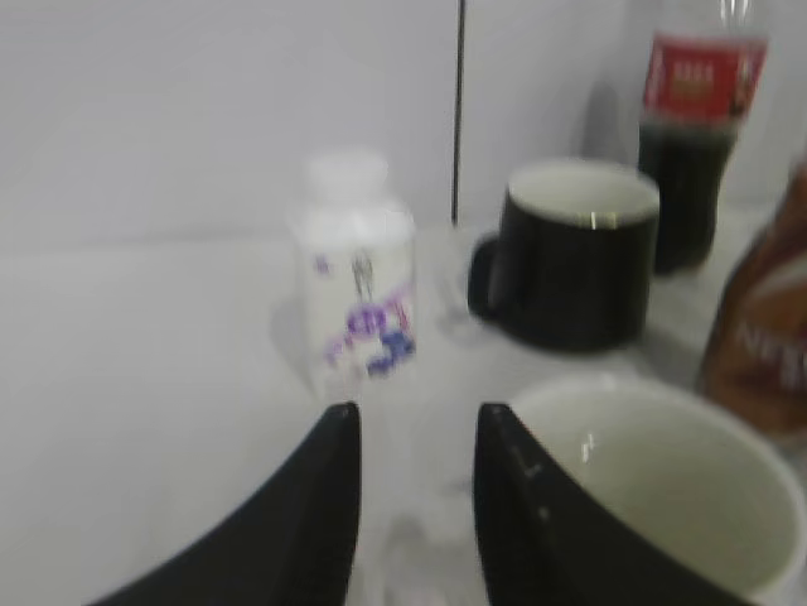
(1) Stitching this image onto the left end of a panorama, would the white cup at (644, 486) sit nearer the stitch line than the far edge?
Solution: yes
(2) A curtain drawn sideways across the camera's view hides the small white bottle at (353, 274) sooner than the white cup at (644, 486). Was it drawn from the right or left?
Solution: left
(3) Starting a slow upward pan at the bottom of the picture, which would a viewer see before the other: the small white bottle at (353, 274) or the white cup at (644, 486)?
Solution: the white cup
